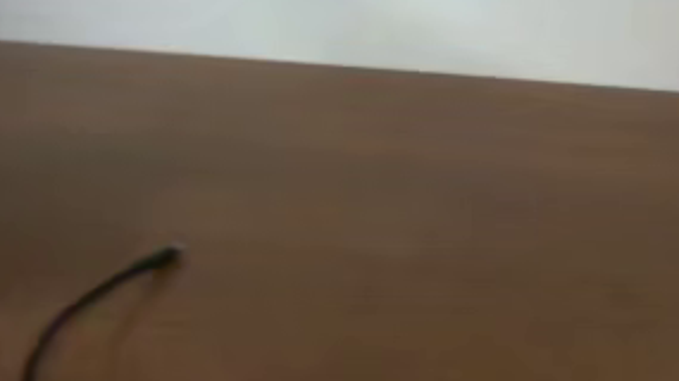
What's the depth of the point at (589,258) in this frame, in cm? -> Looks like 40.5 centimeters.
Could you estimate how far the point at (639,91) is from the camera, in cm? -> Maybe 58.2 centimeters.
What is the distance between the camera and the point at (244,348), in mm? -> It's about 376 millimeters away.
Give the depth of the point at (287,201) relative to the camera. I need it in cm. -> I'd say 48.6 centimeters.
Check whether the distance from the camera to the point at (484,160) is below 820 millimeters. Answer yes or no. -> Yes
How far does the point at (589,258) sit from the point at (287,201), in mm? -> Close to 186 millimeters.
